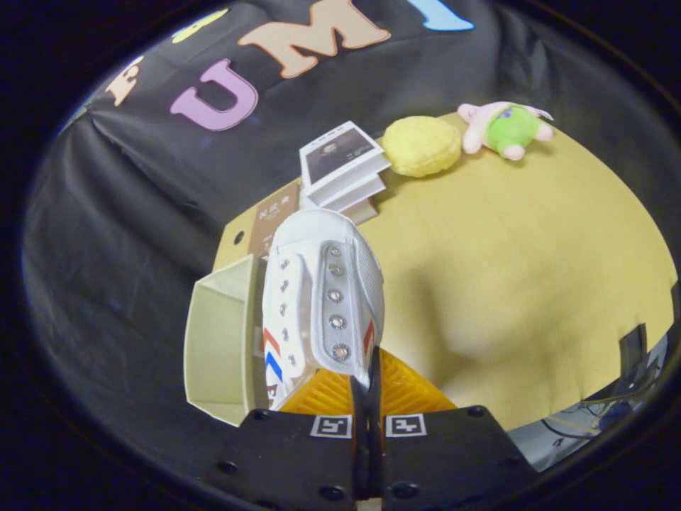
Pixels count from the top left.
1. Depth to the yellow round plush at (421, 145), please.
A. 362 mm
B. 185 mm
A
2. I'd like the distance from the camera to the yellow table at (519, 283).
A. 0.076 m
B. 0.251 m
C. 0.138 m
B
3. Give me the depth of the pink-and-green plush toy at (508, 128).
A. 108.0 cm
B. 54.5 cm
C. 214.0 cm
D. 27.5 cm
D
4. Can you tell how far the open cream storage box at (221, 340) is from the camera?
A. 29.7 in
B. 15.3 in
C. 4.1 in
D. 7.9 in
B
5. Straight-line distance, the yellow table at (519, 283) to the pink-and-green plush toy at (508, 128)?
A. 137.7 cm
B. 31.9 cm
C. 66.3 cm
B
